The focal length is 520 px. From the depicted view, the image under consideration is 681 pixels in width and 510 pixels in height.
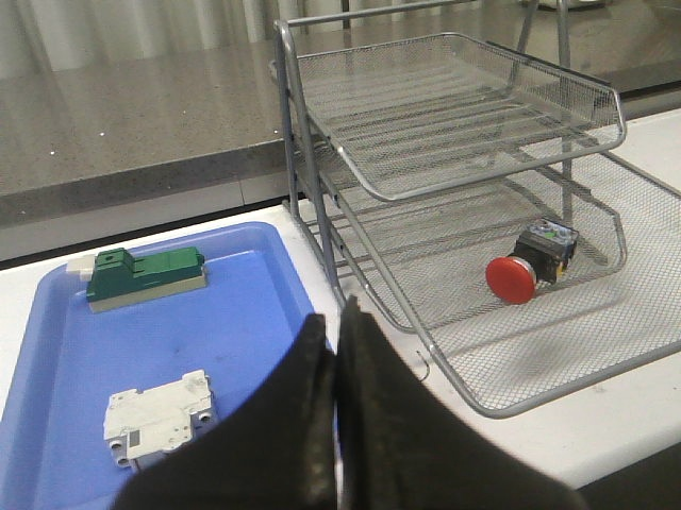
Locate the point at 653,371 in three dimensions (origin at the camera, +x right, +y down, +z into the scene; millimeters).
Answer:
(257, 115, 432)

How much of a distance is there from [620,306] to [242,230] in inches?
16.09

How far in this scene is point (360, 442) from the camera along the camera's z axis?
0.263 feet

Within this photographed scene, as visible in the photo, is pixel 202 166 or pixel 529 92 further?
pixel 202 166

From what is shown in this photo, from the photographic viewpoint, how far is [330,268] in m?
0.53

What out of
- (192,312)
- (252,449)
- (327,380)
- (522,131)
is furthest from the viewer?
(192,312)

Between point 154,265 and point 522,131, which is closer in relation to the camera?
point 522,131

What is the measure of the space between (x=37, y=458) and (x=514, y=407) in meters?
0.35

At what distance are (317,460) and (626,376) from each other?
0.44m

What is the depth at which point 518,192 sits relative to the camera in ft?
2.20

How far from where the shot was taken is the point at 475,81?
621 millimetres

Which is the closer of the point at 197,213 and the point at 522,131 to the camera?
the point at 522,131

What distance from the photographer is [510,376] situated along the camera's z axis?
440 millimetres

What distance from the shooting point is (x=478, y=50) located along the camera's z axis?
0.65 metres

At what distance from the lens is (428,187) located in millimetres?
411

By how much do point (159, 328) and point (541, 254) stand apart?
1.198 feet

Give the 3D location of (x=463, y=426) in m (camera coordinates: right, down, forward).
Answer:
(0.017, 0.027, 0.074)

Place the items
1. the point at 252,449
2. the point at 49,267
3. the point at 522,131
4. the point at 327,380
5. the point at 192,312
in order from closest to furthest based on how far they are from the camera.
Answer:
the point at 252,449 → the point at 327,380 → the point at 522,131 → the point at 192,312 → the point at 49,267

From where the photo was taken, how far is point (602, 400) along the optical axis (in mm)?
413

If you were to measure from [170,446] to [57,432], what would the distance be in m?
0.13

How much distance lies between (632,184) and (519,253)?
0.590 feet

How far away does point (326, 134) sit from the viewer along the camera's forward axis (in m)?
0.43

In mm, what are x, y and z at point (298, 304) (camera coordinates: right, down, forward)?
(-41, 69, 493)
